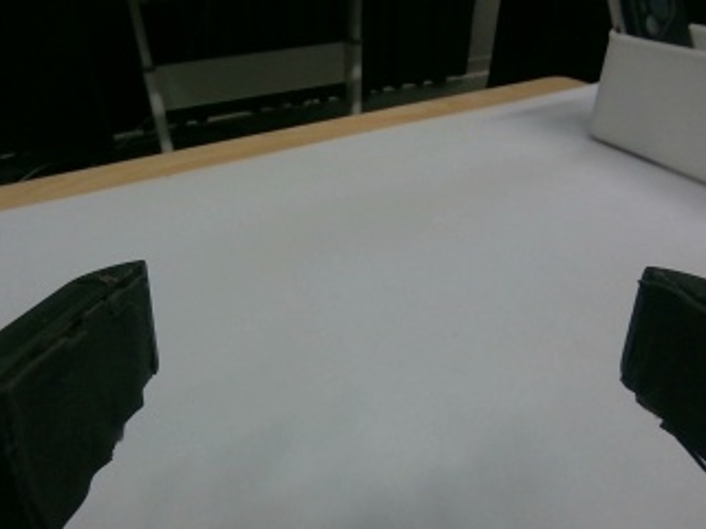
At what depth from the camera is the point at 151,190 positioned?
1.245 ft

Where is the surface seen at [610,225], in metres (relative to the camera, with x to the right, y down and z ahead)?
(0.183, -0.028, 0.345)

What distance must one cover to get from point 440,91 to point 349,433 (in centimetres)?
258.1

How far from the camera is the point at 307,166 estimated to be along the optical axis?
42.0cm

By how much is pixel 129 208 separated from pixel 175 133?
188.5 centimetres

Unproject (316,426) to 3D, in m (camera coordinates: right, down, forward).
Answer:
(-0.016, 0.071, 0.209)

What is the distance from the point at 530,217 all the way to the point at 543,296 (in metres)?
0.091

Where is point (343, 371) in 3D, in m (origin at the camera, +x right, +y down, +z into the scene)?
(-0.005, 0.052, 0.234)

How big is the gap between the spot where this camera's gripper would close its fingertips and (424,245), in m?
0.213

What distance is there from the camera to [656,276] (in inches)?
3.34

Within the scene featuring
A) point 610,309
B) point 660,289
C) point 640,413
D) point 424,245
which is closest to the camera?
point 660,289

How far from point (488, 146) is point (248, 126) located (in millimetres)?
1796

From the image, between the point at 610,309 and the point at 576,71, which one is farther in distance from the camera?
the point at 576,71

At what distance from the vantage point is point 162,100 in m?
1.610

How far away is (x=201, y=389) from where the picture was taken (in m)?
0.224

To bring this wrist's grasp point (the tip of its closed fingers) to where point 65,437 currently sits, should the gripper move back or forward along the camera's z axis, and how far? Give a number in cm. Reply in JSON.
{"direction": "back", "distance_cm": 5.0}

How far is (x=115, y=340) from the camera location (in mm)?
76

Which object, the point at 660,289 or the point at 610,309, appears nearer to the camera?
the point at 660,289

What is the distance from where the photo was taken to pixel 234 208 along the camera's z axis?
0.360 metres

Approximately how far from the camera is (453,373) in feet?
0.766

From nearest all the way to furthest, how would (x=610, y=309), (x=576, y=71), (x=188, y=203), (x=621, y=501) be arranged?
1. (x=621, y=501)
2. (x=610, y=309)
3. (x=188, y=203)
4. (x=576, y=71)

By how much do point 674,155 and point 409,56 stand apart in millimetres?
2306

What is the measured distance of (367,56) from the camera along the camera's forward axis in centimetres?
237.4

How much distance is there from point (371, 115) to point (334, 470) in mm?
464

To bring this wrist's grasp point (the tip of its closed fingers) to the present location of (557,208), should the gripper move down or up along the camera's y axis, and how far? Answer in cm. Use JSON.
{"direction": "up", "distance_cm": 5.0}

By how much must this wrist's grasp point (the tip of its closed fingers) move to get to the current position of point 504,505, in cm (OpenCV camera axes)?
(5.0, 8.4, 6.8)

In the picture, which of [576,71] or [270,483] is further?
[576,71]
